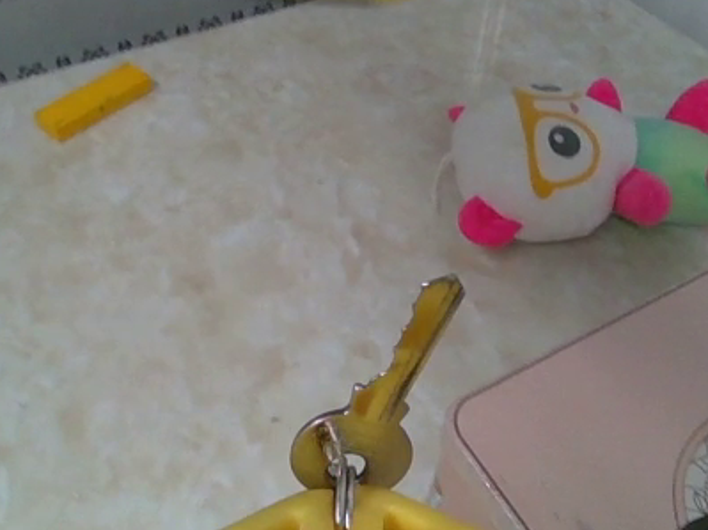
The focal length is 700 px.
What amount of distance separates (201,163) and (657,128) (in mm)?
314

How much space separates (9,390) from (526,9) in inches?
22.03

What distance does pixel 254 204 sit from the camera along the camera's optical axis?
1.597 feet

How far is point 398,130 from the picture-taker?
0.546 meters

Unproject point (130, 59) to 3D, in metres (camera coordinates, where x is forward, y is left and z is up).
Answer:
(0.594, 0.193, 0.177)

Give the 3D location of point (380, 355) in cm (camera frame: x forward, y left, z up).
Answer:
(41.0, -1.5, -5.3)

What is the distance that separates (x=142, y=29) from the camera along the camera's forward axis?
2.197 ft

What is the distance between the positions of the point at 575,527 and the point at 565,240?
0.818 feet

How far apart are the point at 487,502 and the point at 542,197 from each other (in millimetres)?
201

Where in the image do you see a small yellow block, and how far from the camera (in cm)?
(96, 100), 53.4 cm

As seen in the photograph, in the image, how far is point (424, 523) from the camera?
8.0 cm

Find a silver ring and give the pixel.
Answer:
[336,456]

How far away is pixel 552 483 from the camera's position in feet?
0.896

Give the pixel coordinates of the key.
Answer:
(407,351)

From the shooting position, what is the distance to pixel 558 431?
0.288 m

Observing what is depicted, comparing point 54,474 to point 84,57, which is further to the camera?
point 84,57

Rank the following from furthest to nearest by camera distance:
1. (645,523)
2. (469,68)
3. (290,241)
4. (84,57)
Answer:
(84,57) → (469,68) → (290,241) → (645,523)

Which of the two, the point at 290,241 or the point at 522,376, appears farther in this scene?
the point at 290,241

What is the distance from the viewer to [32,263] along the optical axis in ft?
1.452

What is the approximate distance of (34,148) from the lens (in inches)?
20.29
